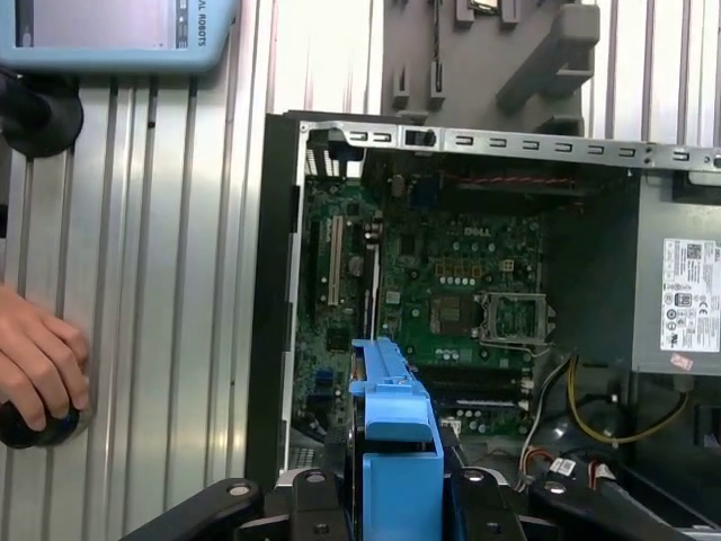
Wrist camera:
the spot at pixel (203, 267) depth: 18 in
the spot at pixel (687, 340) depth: 12 in
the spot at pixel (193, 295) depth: 18 in
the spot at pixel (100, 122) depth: 18 in
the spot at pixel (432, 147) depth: 11 in
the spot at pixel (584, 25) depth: 13 in
